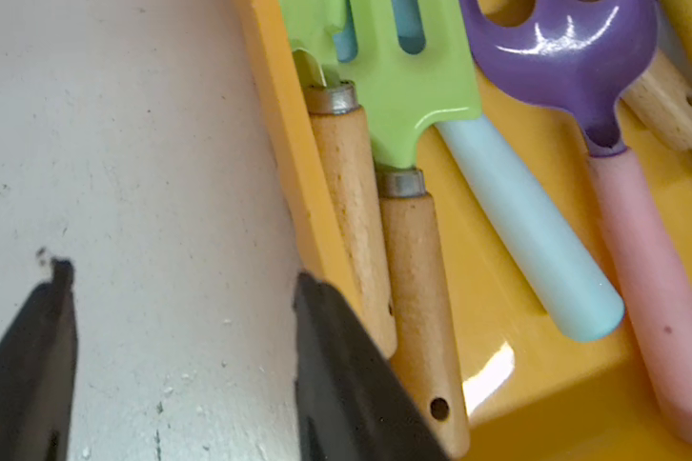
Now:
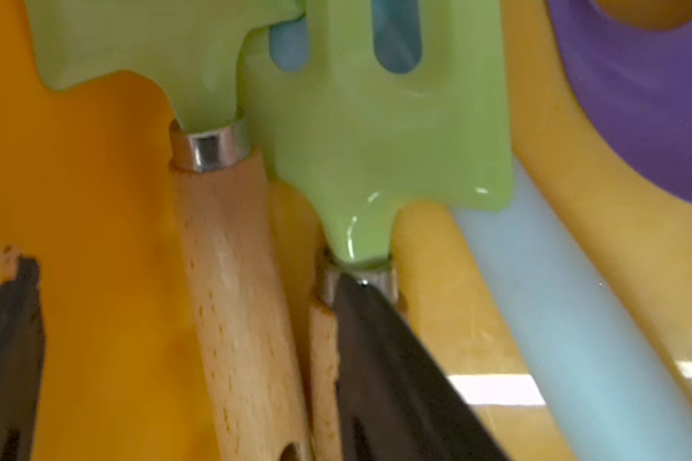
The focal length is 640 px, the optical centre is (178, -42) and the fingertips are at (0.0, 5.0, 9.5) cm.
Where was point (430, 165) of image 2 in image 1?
[439, 101]
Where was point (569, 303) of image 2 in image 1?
[502, 160]
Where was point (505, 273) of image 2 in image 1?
[471, 155]
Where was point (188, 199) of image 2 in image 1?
[335, 133]
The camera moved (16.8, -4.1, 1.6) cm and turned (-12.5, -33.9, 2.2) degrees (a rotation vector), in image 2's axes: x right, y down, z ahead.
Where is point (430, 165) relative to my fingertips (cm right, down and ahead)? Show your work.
In image 1: (439, 101)
Lens distortion: small
With the camera's turn undone = (439, 101) rotated by (12.5, 33.9, -2.2) degrees = (1111, -28)
Parallax in x = 1111 - 430 = 681 px
Pixels from centre = 1111 - 178 = 933 px
Depth = (focal length * move right - pixels from centre * move ahead) / parallax = (640 * 16.8 - 933 * 1.6) / 681 = (10752 - 1492.8) / 681 = 9259.2 / 681 = 13.6 cm
Right of the camera: about 5.4 cm
Down from the camera: about 4.1 cm
Offset = (right, down, depth) - fingertips = (5.4, 4.1, 13.6) - (0.0, 5.0, 9.5) = (5.4, -0.9, 4.1) cm
Would closing now pinch that exact spot? no
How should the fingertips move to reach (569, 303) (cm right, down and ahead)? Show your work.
In image 1: (502, 160)
Lens distortion: small
With the camera's turn undone = (502, 160) rotated by (12.5, 33.9, -2.2) degrees = (1269, 74)
Parallax in x = 1269 - 569 = 700 px
Pixels from centre = 1269 - 178 = 1091 px
Depth = (focal length * move right - pixels from centre * move ahead) / parallax = (640 * 16.8 - 1091 * 1.6) / 700 = (10752 - 1745.6) / 700 = 9006.4 / 700 = 12.9 cm
Right of the camera: about 7.9 cm
Down from the camera: about 6.5 cm
Offset = (right, down, depth) - fingertips = (7.9, 6.5, 12.9) - (0.0, 5.0, 9.5) = (7.9, 1.5, 3.4) cm
Would closing now pinch that exact spot? no
